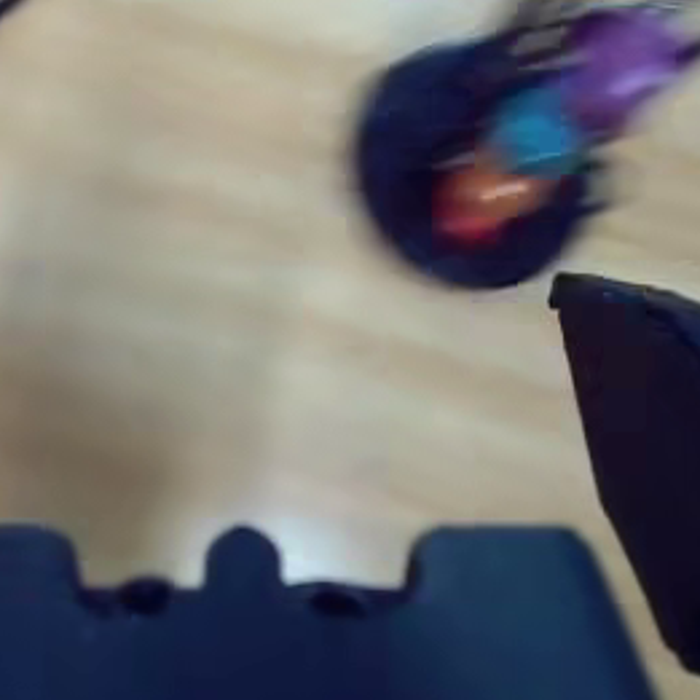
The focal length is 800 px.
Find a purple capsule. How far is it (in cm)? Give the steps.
Pixel: (631, 49)
Edges: (577, 26), (653, 98)
Size in the image = √((653 − 577)² + (98 − 26)²) = 105 px
Real size ≈ 3.0 cm
Distance = focal length × real size ÷ size in the image = 800 × 3.0 ÷ 105 = 22.9 cm
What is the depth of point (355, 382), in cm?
32.1
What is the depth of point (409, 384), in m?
0.323
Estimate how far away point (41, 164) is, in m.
0.328
